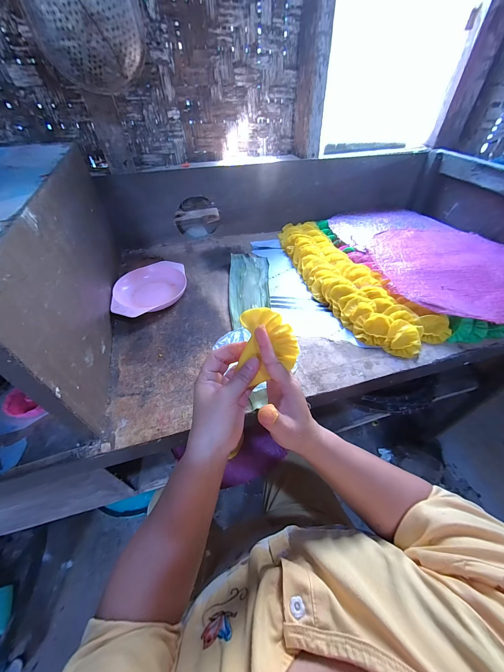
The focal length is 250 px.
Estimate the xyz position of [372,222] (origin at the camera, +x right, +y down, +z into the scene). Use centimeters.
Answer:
(33.8, -31.8, 70.8)

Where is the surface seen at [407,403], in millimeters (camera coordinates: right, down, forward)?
(409, 178, 668)

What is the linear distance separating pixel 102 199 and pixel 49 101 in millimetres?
250

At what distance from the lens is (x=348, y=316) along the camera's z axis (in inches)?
19.09

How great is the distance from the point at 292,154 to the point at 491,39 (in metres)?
0.569

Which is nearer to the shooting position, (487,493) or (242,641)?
(242,641)

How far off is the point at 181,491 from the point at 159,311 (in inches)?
14.11

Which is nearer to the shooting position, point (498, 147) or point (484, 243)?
point (484, 243)

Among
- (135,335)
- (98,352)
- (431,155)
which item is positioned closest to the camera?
(98,352)

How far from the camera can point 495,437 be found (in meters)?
0.799

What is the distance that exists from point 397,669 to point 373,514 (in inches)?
6.05

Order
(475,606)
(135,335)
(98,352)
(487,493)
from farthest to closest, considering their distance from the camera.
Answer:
1. (487,493)
2. (135,335)
3. (98,352)
4. (475,606)

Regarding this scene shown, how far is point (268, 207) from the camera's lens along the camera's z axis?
732 millimetres

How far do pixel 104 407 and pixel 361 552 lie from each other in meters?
0.364

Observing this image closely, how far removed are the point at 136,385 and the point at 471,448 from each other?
43.25 inches

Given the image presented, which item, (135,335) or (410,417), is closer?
(135,335)

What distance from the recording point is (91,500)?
0.510 meters

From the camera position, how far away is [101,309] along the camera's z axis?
45.2 cm

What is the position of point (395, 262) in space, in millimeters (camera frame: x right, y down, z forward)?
(323, -166, 571)

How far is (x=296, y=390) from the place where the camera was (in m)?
0.270

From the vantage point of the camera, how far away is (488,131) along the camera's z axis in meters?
0.749

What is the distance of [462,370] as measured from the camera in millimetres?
738

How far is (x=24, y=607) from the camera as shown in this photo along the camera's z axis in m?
0.734
